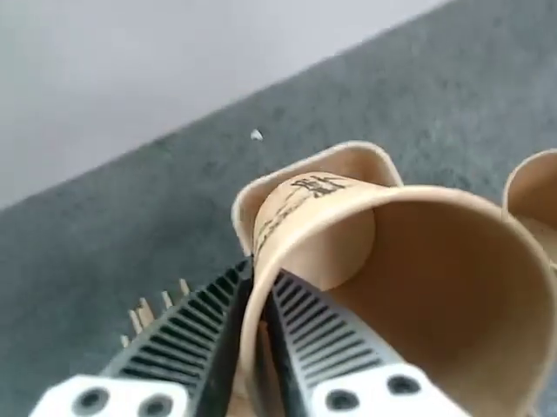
**Calculate the distance from pixel (59, 355) to pixel (400, 400).
[a] 786 millimetres
[b] 337 millimetres
[c] 514 millimetres**
[b]

**Calculate the distance from pixel (163, 180) to pixel (476, 87).
[a] 970 millimetres
[b] 297 millimetres
[c] 537 millimetres**
[b]

**Calculate the distance from pixel (423, 141) to pixel (88, 307).
[a] 320 millimetres
[b] 565 millimetres**
[a]

**How far back from the lens is pixel (352, 338)?
[a] 90 millimetres
[b] 50 millimetres**
[a]

**Which is nearest the camera out of pixel (88, 307) and pixel (400, 400)?
[a] pixel (400, 400)
[b] pixel (88, 307)**
[a]

**How much more distant from the viewpoint is pixel (163, 180) than pixel (423, 141)?
[a] 89 millimetres
[b] 56 millimetres
[c] 143 millimetres**
[b]

**What is the depth value of pixel (476, 87)?
[a] 499 millimetres
[b] 239 millimetres
[c] 722 millimetres
[d] 346 millimetres**
[d]

**How far is pixel (59, 355) from me, looking through this camera?
[a] 637 millimetres
[b] 329 millimetres**
[b]

